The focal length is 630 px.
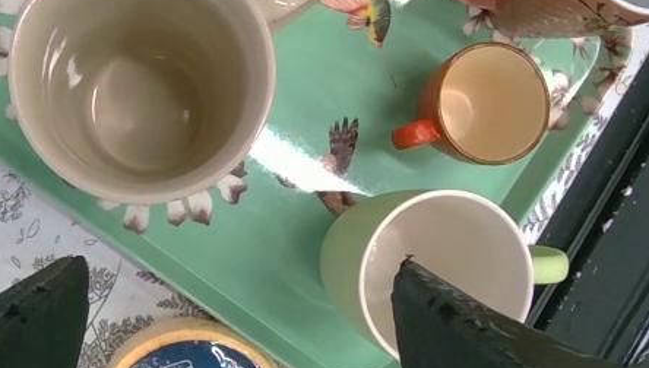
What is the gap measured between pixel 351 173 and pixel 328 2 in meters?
0.103

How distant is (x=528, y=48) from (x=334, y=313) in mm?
206

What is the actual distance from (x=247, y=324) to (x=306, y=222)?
6.8cm

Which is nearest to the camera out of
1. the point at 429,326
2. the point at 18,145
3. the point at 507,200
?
the point at 429,326

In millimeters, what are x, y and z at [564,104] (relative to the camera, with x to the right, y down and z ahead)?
(150, -50, 421)

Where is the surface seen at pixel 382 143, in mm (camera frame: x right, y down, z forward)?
(33, -24, 386)

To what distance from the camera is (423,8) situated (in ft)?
1.300

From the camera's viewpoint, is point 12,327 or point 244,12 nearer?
point 12,327

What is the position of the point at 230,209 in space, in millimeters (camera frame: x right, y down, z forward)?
(-55, 15, 360)

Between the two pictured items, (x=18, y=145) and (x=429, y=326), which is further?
(x=18, y=145)

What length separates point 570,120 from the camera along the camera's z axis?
0.414 metres

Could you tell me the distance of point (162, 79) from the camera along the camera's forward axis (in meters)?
0.339

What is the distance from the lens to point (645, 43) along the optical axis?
1.446ft

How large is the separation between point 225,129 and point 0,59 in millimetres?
155

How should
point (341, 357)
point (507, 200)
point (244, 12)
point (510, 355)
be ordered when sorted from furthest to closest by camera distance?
point (507, 200) → point (341, 357) → point (244, 12) → point (510, 355)

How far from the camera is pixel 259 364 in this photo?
0.327 metres

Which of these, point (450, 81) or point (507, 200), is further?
point (507, 200)

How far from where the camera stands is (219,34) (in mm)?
251

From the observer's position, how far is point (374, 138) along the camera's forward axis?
38.5 cm

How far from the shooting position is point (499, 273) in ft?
1.001

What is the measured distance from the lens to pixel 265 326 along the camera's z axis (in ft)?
1.191

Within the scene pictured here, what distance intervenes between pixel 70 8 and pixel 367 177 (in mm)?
209

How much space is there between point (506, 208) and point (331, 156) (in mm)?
117
